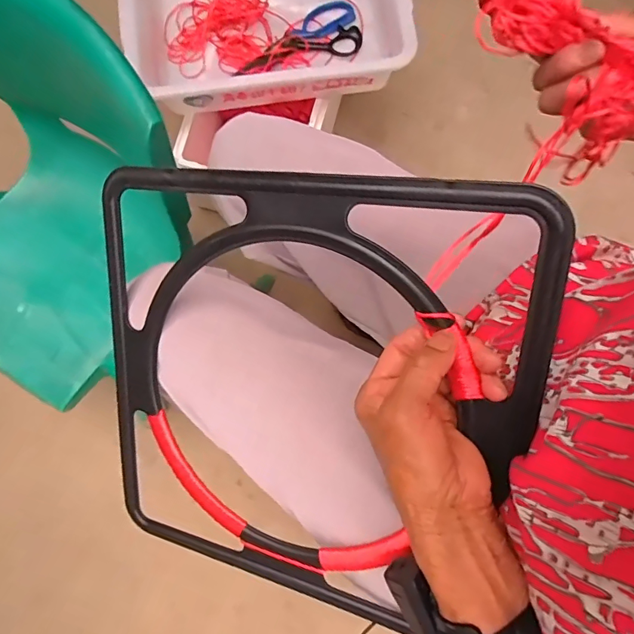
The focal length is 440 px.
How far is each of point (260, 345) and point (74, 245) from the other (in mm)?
357

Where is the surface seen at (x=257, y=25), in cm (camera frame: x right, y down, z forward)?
(-10.0, -49.2, 75.4)

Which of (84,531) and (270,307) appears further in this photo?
(84,531)

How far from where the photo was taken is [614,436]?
8.04 inches

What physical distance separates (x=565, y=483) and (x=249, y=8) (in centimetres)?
83.8

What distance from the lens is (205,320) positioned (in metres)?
0.360

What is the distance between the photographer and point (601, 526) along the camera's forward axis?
0.188m

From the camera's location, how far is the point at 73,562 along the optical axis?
715 mm

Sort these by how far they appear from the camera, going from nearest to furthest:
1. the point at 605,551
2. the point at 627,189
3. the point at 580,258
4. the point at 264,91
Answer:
the point at 605,551 < the point at 580,258 < the point at 264,91 < the point at 627,189

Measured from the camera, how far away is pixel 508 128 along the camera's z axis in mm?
865

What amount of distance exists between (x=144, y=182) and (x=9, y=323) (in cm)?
35.3

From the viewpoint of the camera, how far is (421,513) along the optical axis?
0.766 feet

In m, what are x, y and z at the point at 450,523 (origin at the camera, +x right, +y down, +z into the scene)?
(0.071, 0.110, 0.233)

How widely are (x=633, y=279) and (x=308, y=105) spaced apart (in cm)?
68.2

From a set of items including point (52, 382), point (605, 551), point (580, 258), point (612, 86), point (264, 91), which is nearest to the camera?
point (605, 551)

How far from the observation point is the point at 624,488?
188 mm

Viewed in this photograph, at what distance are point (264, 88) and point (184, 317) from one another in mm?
467

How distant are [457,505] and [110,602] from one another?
694 mm

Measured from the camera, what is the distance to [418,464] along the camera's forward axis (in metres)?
0.232

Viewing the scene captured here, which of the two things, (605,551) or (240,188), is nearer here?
(605,551)

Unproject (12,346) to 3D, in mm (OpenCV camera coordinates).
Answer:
(-373, 36, 553)

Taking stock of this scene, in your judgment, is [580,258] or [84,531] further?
[84,531]

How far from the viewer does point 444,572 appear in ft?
0.759
